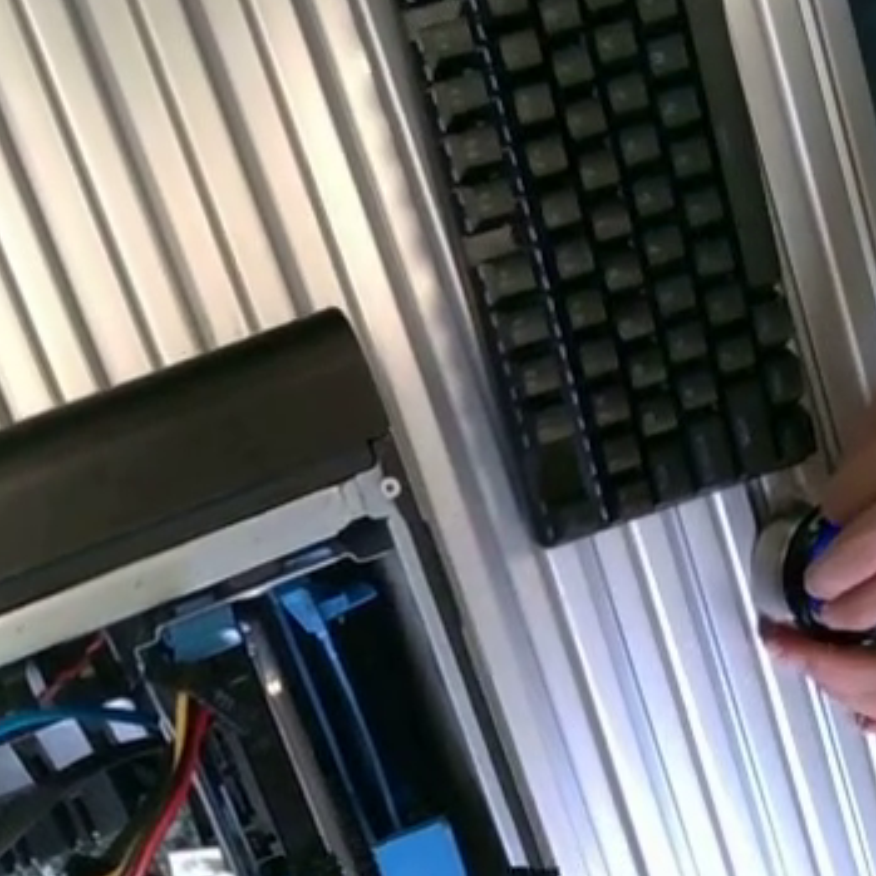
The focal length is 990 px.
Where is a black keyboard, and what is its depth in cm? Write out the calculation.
Position in the image: (566, 31)
Opposite edges: (459, 230), (755, 163)
Apparent size = √((755 − 459)² + (230 − 163)²) = 303 px
Real size ≈ 11.8 cm
Depth = focal length × real size ÷ apparent size = 990 × 11.8 ÷ 303 = 38.6 cm
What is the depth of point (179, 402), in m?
0.221
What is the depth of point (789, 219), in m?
0.417
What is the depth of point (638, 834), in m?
0.444
